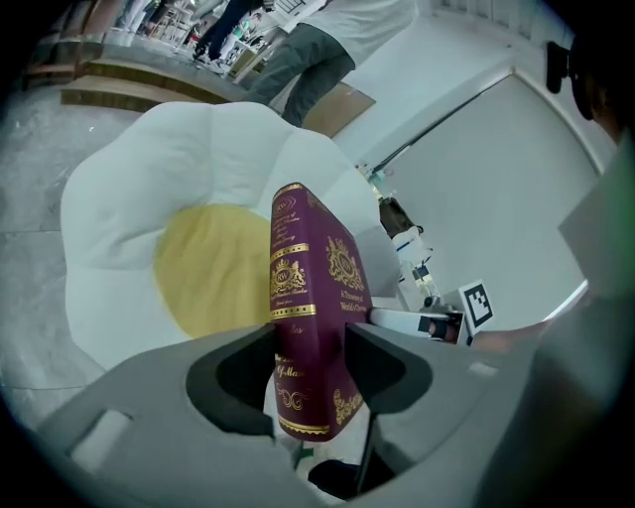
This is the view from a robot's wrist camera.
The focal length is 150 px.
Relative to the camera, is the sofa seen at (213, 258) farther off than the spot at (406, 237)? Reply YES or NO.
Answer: NO
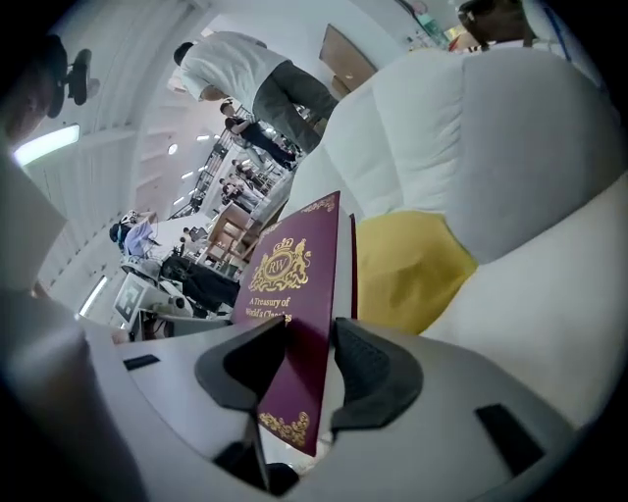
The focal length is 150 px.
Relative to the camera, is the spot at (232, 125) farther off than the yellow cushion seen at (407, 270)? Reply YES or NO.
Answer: YES
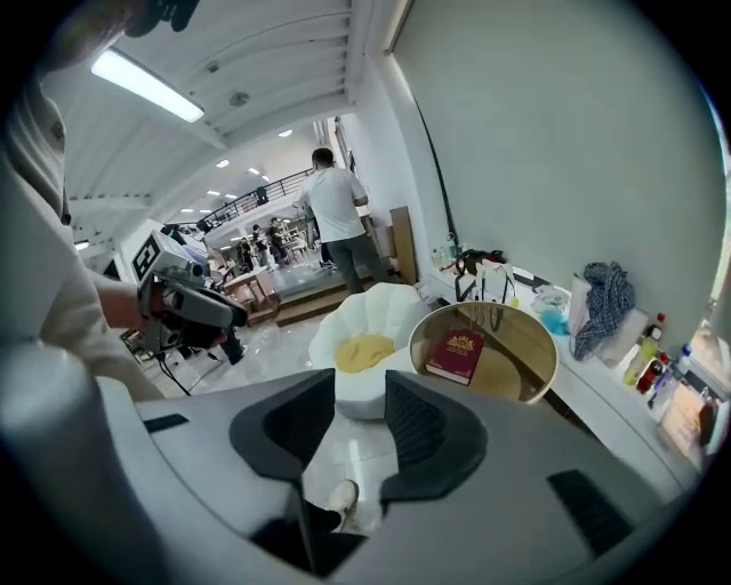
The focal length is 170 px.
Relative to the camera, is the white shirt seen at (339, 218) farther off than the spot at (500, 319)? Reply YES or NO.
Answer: YES
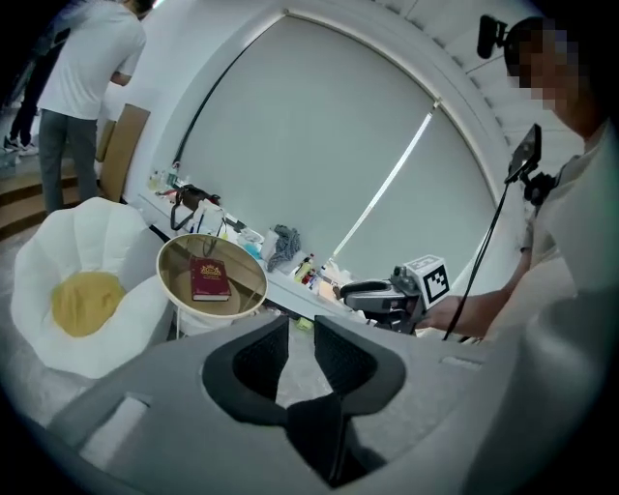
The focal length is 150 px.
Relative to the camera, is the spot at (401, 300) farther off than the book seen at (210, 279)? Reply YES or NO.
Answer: NO
